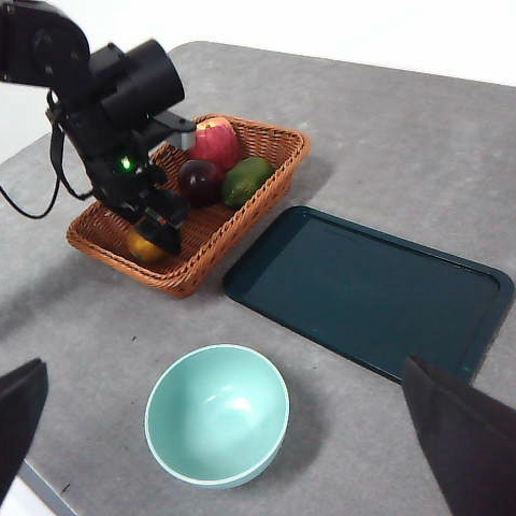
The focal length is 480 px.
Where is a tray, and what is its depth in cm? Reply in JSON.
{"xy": [367, 290], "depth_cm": 50.7}
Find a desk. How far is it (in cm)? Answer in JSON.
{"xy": [388, 129], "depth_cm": 69.7}
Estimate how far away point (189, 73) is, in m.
0.936
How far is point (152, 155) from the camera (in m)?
0.651
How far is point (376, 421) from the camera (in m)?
0.418
